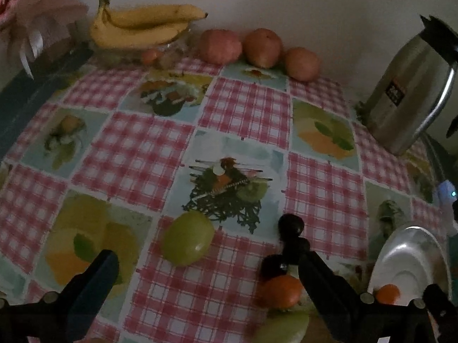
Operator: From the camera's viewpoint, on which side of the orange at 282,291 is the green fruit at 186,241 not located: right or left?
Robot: right
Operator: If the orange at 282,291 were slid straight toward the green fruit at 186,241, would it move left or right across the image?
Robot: left
